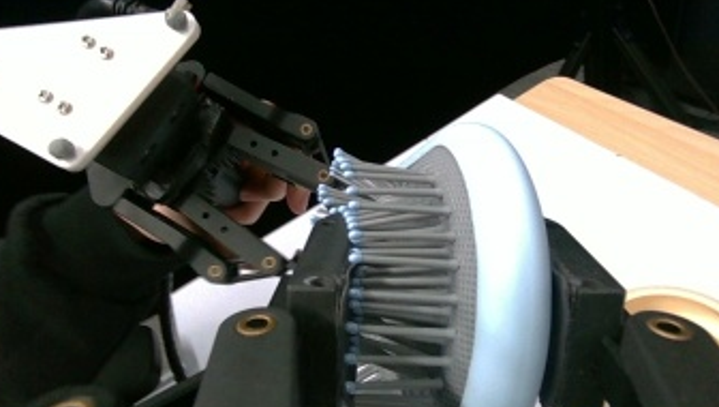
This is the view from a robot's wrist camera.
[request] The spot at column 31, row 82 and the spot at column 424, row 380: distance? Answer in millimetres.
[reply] 152
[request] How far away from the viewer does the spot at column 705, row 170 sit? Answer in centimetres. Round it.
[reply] 45
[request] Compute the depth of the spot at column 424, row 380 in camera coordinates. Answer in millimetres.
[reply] 84
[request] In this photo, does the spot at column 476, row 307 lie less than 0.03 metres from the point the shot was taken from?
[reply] Nope
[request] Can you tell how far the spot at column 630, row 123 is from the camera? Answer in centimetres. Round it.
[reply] 54
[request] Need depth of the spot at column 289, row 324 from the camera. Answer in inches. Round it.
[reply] 3
